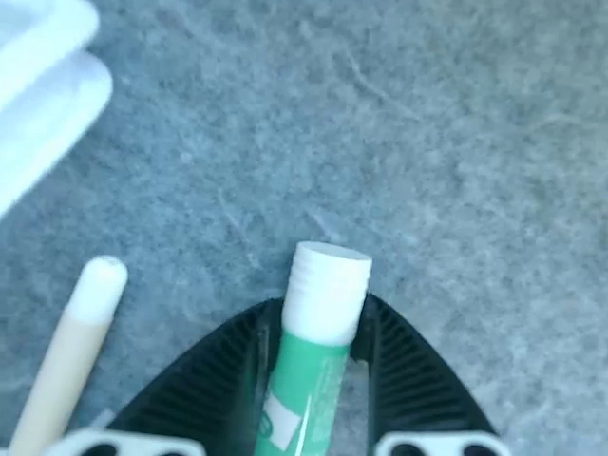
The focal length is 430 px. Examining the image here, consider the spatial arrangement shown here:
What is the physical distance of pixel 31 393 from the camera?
12.0 centimetres

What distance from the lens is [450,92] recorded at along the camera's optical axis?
0.382ft

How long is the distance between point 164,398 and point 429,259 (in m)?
0.076

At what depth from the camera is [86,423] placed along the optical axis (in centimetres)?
12.7

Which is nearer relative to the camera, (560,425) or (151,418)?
(151,418)

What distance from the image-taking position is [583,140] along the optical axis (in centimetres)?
11.8

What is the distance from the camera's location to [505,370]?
0.413ft

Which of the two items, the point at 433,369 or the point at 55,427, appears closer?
the point at 433,369

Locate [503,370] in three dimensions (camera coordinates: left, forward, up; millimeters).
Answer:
(-55, 126, -41)

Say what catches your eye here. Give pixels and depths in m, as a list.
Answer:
- glue stick [328,275]: 0.105 m

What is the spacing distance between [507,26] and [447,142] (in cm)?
3.4

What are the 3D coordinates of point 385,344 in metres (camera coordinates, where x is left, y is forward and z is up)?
(-0.017, 0.101, -0.027)

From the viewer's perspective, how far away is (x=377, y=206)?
0.393 feet

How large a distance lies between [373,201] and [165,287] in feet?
0.209

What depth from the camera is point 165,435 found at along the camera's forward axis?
0.078 metres

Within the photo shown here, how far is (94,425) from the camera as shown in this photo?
0.125 meters

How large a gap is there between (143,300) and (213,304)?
0.020 metres
